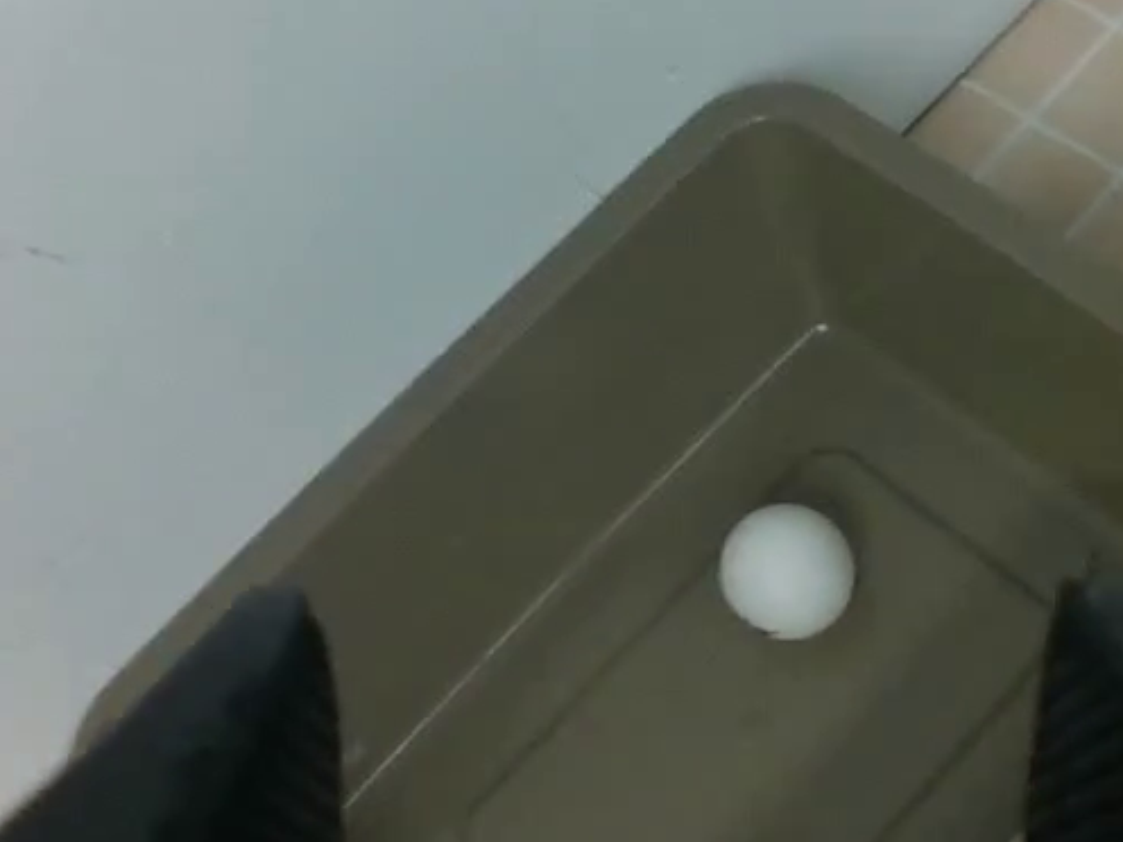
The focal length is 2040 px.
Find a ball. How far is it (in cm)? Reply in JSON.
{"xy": [784, 557], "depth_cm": 58.3}
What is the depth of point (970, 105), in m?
0.722
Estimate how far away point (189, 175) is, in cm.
49.4
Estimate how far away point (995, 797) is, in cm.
57.1
